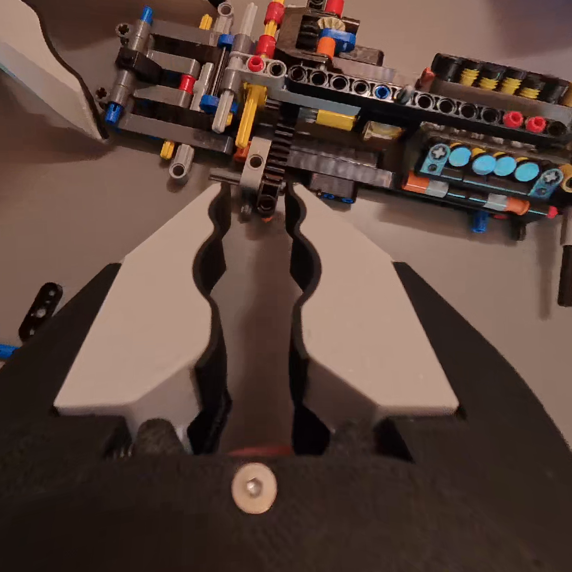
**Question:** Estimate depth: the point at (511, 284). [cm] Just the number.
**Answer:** 16.8

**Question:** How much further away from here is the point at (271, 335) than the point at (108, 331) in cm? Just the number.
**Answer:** 8.2

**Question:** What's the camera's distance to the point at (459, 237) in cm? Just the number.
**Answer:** 16.8

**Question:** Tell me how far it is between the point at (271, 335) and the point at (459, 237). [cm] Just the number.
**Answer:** 9.0

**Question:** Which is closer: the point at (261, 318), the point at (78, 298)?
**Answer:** point at (78, 298)

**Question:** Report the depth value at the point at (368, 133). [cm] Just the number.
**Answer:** 15.1

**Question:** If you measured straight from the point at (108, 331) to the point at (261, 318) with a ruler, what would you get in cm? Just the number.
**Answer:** 8.6

